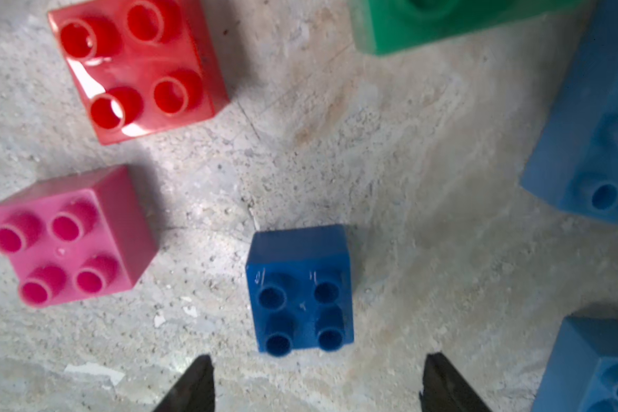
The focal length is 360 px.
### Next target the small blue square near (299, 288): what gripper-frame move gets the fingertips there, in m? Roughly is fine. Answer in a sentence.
From the current fingertip position, the small blue square near (299, 288) is reached by moving 0.00m left, 0.01m up and 0.02m forward.

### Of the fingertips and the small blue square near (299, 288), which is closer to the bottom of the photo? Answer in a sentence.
The fingertips are closer to the bottom edge than the small blue square near (299, 288).

